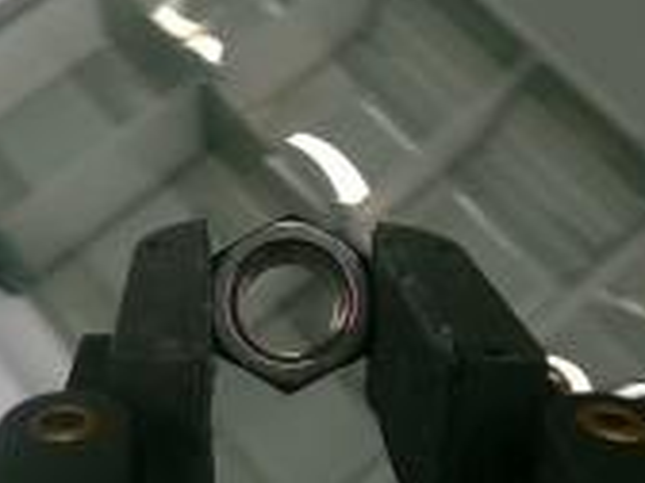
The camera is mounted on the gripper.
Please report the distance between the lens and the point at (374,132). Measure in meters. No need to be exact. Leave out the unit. 0.25
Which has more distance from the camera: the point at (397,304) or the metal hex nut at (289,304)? metal hex nut at (289,304)
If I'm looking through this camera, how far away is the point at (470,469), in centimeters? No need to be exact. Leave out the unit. 8
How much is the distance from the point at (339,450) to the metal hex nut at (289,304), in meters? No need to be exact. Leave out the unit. 0.04
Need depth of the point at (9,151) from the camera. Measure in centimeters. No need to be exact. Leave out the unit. 23
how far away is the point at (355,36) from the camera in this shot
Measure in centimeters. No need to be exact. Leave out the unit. 25
